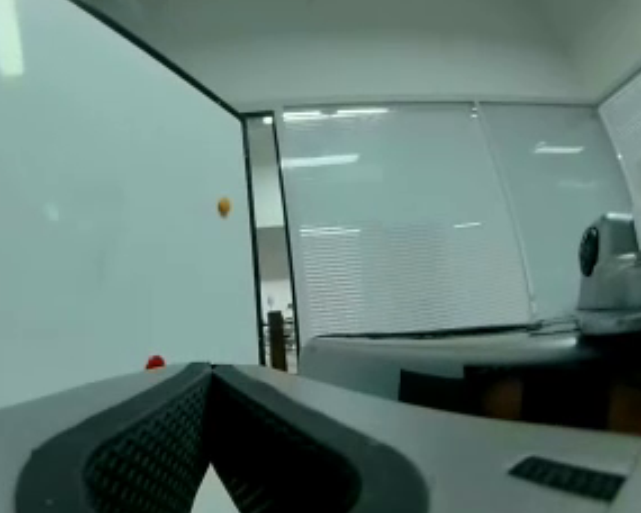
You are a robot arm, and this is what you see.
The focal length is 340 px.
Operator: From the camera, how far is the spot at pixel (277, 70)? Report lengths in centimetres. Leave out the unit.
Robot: 188.3
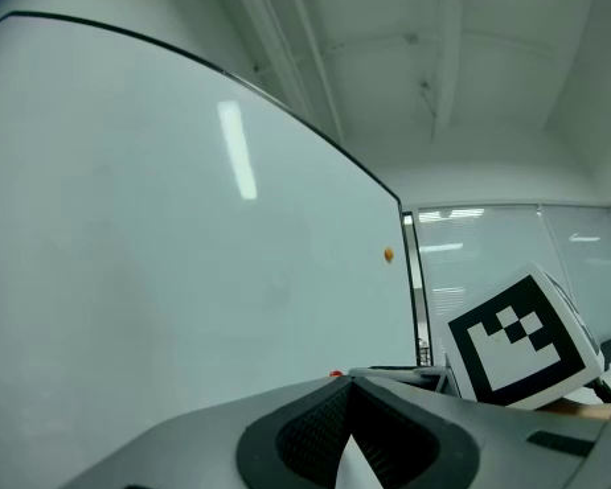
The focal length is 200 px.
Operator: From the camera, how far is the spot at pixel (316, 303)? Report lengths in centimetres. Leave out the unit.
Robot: 27.4
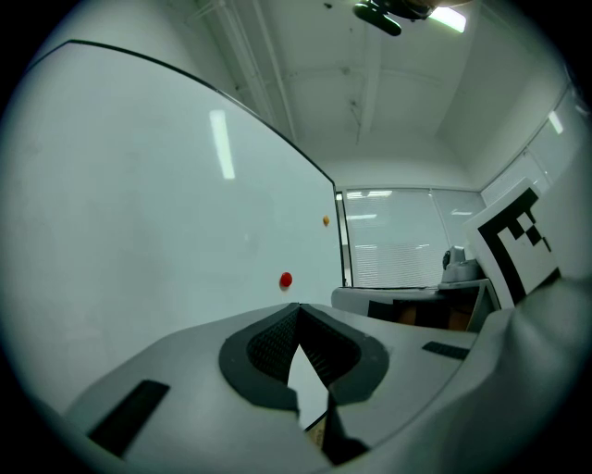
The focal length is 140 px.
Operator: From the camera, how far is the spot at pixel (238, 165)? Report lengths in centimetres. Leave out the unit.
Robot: 25.8
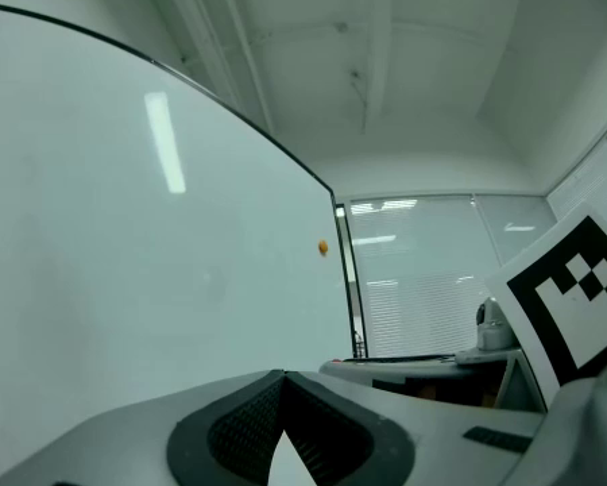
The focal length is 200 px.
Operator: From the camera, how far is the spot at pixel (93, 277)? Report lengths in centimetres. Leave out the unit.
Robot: 12.3
